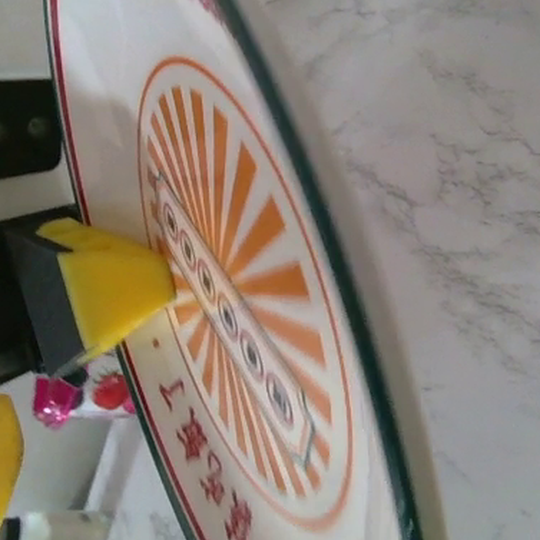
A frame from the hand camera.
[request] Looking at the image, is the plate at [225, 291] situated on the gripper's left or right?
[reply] Left
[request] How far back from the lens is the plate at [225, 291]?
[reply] 143 mm
